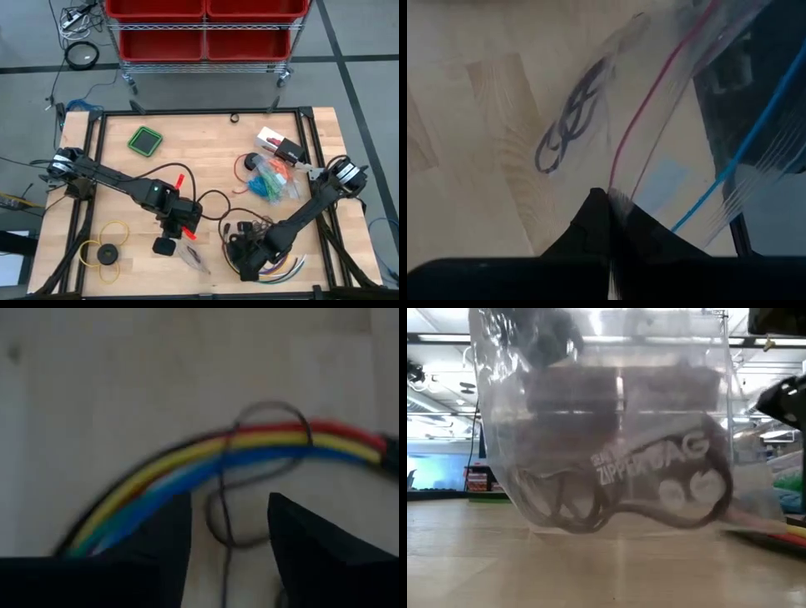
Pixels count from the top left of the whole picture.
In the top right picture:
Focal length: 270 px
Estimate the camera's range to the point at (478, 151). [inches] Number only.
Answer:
8.1
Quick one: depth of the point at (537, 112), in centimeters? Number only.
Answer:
22.2
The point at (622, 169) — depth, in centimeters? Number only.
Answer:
25.4
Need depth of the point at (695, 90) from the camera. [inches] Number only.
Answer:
11.1
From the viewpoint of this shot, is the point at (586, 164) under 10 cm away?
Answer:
no
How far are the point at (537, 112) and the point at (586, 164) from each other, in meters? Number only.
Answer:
0.062
